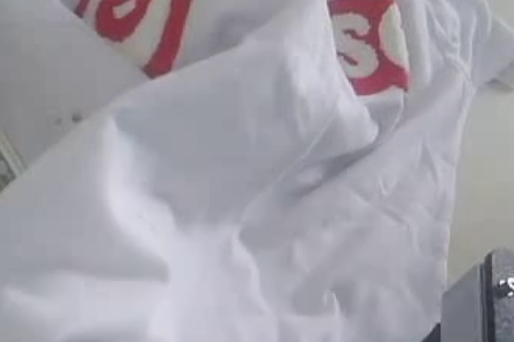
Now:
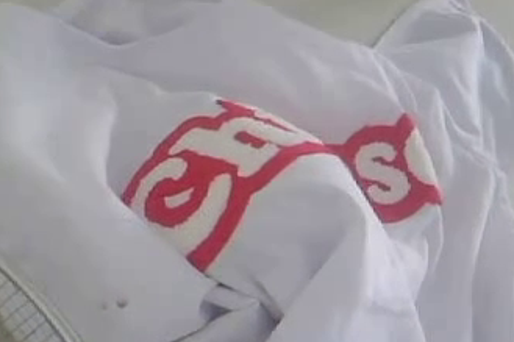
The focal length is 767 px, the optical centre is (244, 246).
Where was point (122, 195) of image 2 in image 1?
[75, 9]
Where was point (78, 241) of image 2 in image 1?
[24, 50]
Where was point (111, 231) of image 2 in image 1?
[59, 42]
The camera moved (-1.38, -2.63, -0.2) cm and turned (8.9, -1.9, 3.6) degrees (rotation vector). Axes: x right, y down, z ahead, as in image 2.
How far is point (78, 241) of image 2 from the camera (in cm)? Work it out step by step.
In image 1: (24, 50)
Lens distortion: small
Corrected for the turn = (24, 50) rotated by (-8.9, 1.9, -3.6) degrees = (49, 187)
Shift in y = 187 - 241 = -54 px
Pixels from centre = 187 - 246 = -59 px
Depth = (focal length * move down - pixels from centre * move ahead) / shift = (767 * (-2.63) - (-59) * (-0.2)) / (-54) = (-2017.21 - 11.8) / (-54) = -2029.01 / (-54) = 37.6 cm
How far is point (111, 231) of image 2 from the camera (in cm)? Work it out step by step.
In image 1: (59, 42)
Lens distortion: small
Corrected for the turn = (59, 42) rotated by (-8.9, 1.9, -3.6) degrees = (82, 177)
Shift in y = 177 - 231 = -54 px
Pixels from centre = 177 - 246 = -69 px
Depth = (focal length * move down - pixels from centre * move ahead) / shift = (767 * (-2.63) - (-69) * (-0.2)) / (-54) = (-2017.21 - 13.8) / (-54) = -2031.01 / (-54) = 37.6 cm
